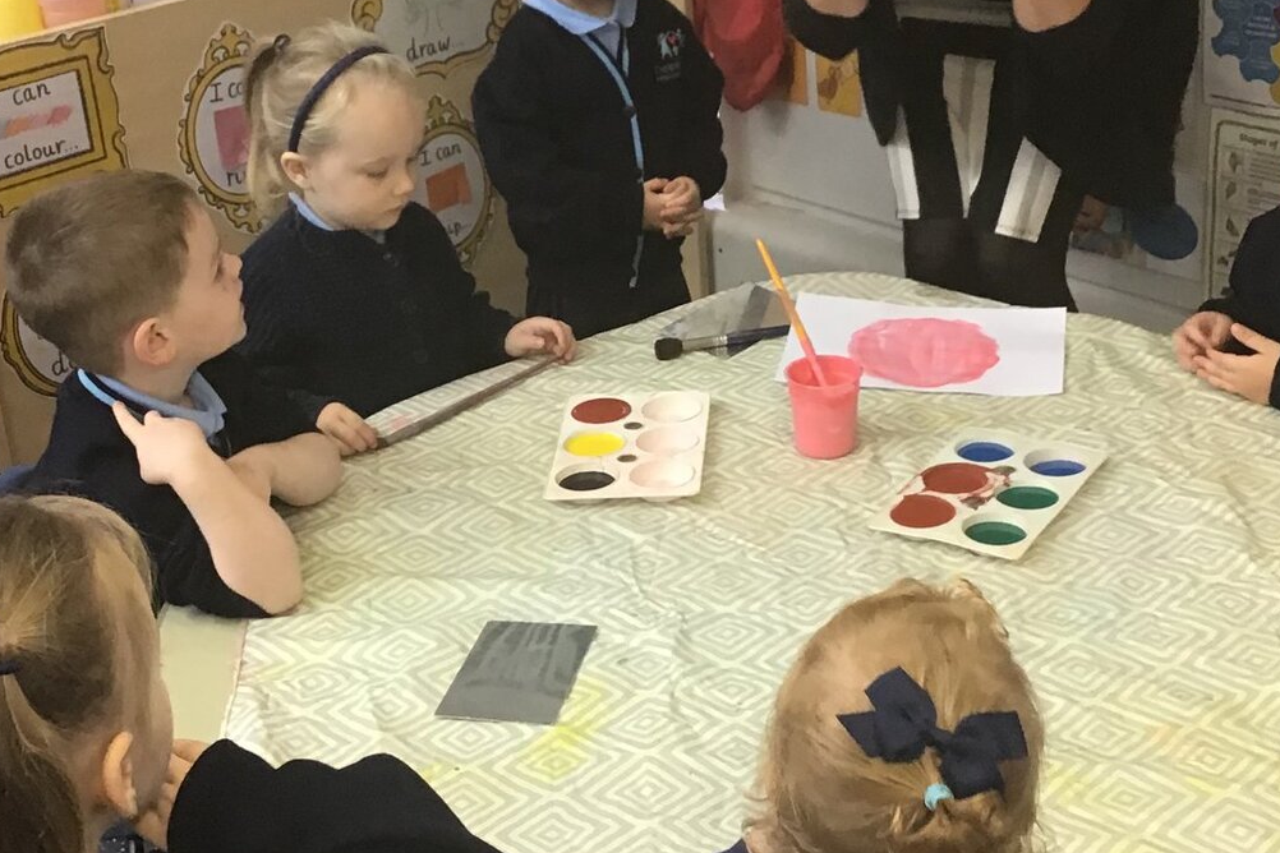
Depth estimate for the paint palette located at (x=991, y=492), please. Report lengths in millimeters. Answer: 2007 millimeters
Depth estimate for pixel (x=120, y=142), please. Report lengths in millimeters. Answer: 2681 millimeters
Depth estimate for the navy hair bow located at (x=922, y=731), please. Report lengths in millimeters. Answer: 1467 millimeters
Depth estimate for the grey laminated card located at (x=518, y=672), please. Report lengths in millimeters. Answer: 1850 millimeters
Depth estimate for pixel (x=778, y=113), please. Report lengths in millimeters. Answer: 3304 millimeters
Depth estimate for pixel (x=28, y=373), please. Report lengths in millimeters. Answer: 2657 millimeters
